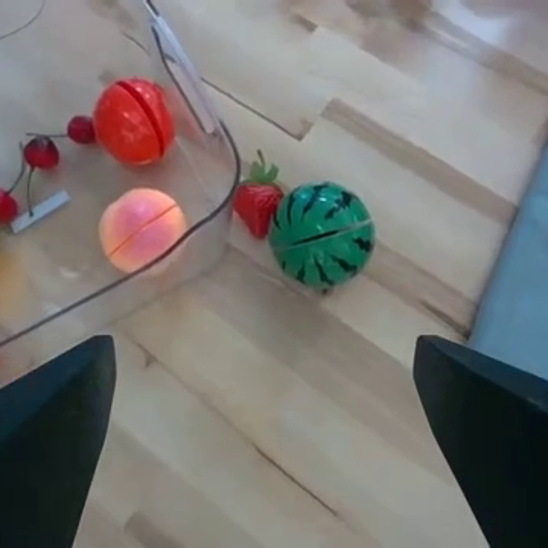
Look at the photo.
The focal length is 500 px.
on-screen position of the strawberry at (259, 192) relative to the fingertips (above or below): above
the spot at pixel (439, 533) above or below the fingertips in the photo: below
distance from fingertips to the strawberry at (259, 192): 212 millimetres
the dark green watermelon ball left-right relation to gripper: right
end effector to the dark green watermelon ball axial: 164 millimetres
